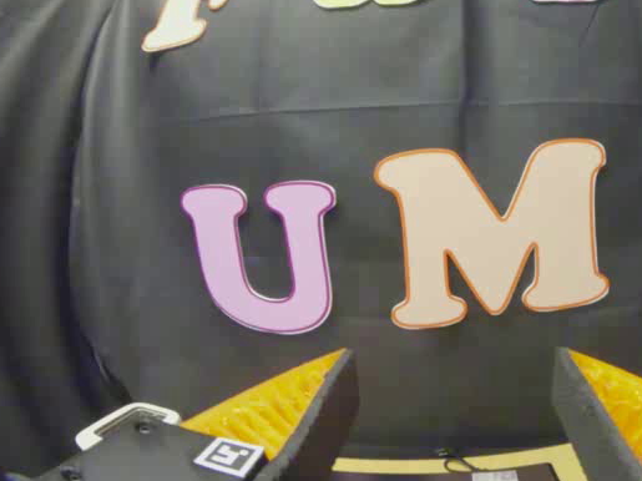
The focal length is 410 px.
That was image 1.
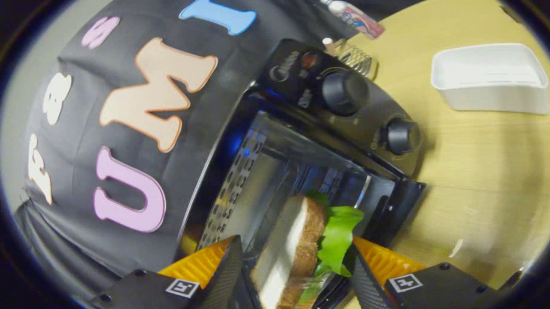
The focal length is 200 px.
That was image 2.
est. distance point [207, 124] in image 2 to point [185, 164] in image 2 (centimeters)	15.4
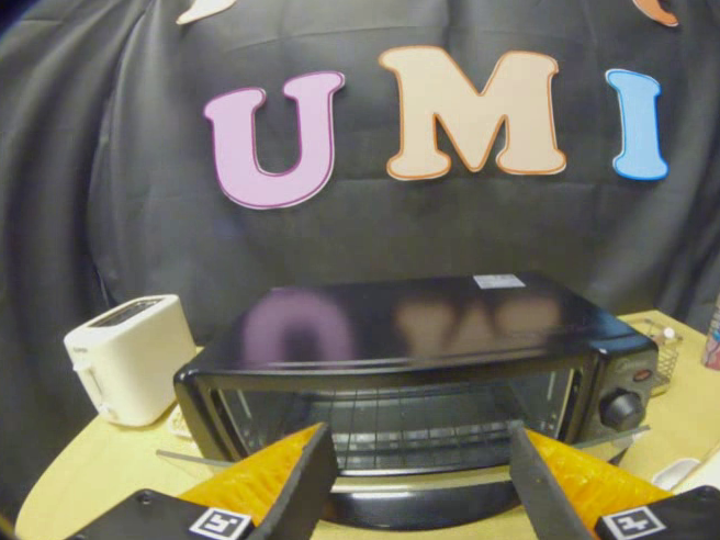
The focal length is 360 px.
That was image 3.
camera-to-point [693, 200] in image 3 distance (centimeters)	57.4
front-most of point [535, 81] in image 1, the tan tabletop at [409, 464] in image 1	point [535, 81] in image 1
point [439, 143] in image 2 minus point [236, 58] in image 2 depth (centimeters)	-41.1
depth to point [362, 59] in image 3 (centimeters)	59.0
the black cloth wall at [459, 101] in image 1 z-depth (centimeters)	56.5
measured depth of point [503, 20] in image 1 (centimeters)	53.7
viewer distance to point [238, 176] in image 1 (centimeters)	68.5
